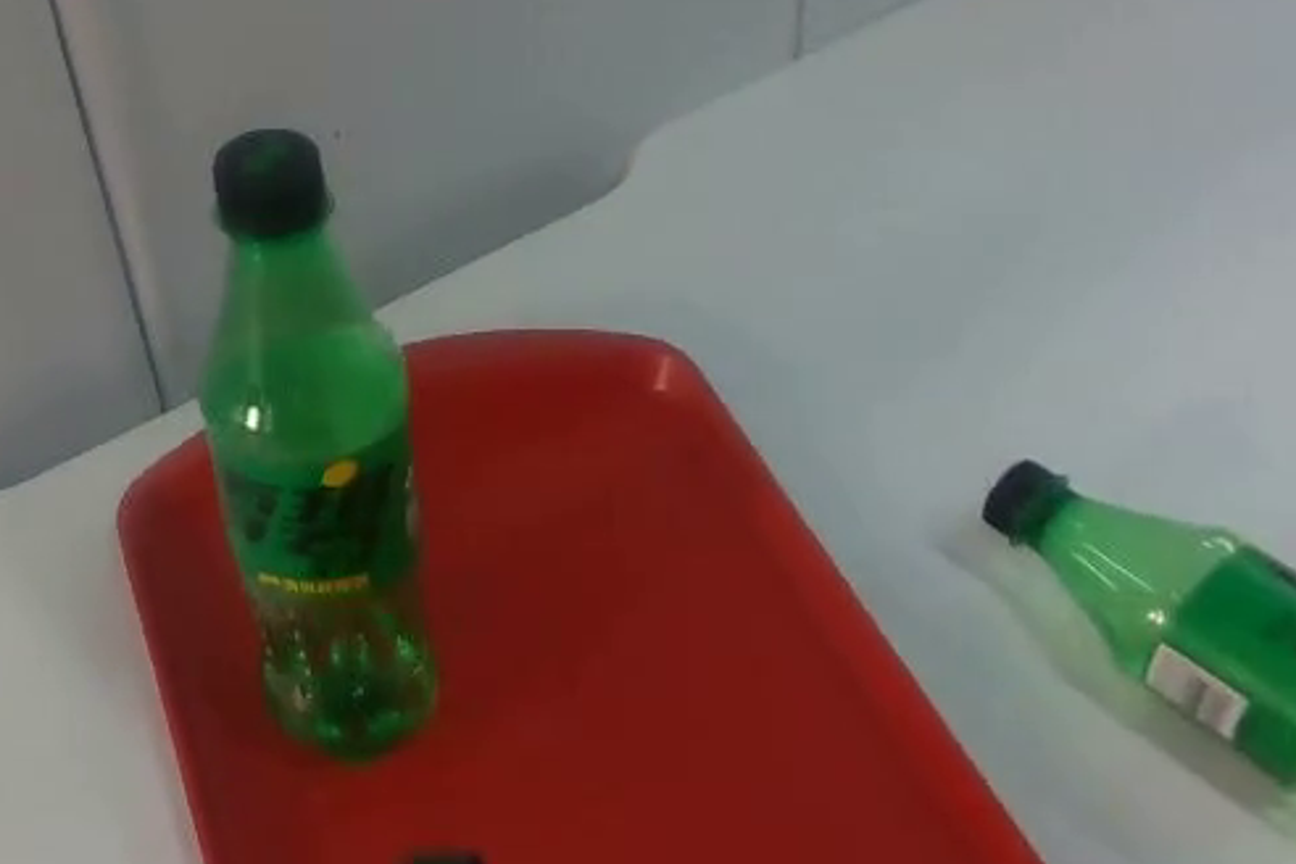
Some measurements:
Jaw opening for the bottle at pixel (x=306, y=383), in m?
around 0.06m
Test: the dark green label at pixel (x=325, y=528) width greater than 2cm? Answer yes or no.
yes
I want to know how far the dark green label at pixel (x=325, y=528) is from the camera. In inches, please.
around 19in
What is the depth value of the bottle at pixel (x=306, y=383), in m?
around 0.46m
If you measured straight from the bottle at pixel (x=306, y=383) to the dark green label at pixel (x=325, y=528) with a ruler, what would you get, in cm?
around 5cm
